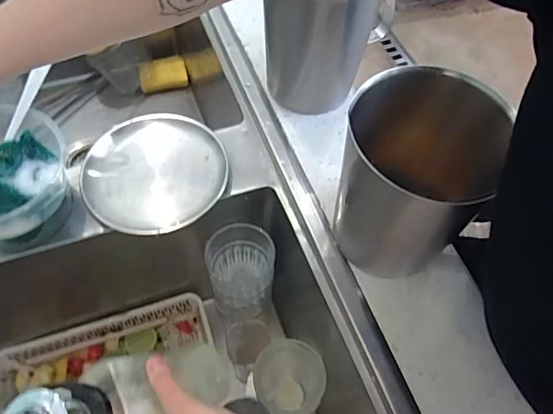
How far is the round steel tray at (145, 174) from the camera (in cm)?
53.6
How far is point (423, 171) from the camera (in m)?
0.368
